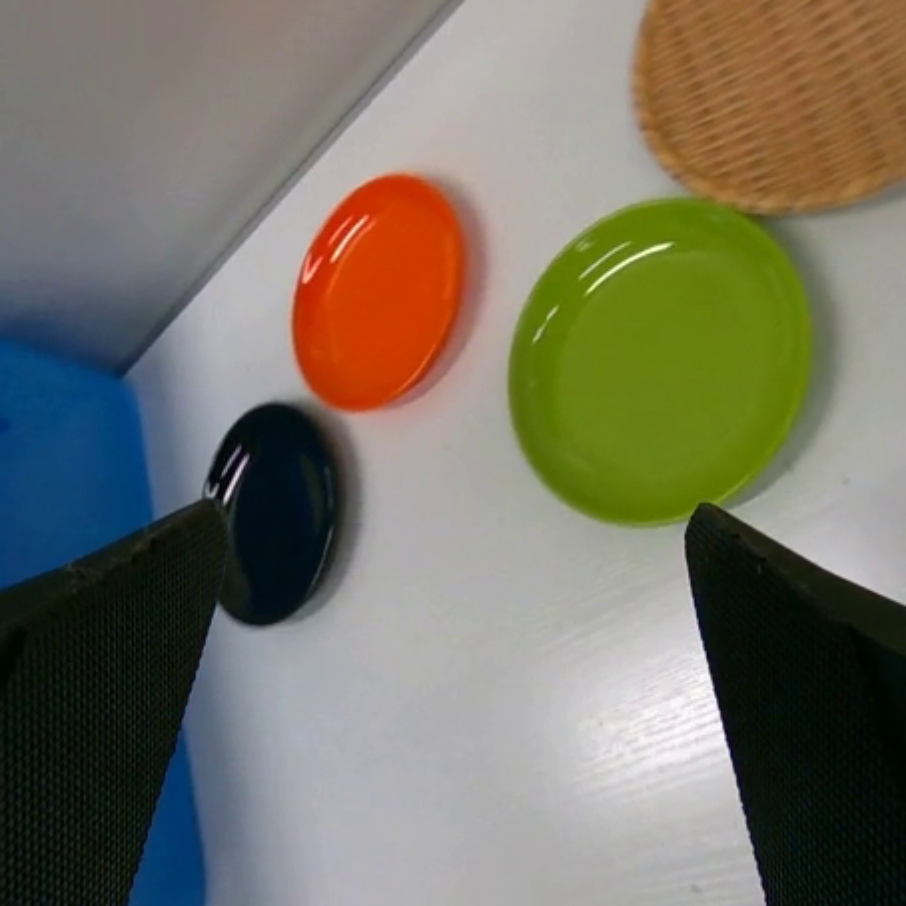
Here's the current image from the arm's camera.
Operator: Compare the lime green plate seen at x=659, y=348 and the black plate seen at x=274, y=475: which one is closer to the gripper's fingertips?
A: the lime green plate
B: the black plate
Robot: A
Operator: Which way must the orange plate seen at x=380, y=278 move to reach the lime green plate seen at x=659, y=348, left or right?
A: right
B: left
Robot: A
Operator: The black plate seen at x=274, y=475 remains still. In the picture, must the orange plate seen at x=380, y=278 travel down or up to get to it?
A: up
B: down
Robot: B
